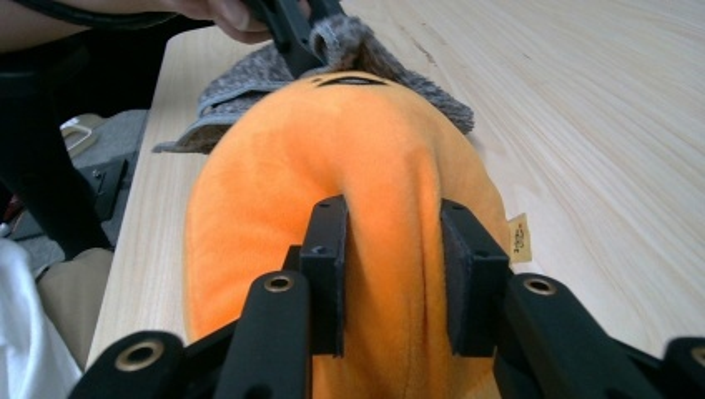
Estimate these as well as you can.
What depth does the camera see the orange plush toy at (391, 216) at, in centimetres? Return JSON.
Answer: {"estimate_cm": 8.9}
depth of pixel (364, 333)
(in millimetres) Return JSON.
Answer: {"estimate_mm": 86}
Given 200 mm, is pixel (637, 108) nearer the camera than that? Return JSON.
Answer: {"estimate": false}
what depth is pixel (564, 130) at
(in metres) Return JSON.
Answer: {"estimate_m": 0.255}
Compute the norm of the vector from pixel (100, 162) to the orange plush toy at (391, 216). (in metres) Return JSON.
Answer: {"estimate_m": 1.643}
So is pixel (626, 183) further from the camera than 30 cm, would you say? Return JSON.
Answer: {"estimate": false}
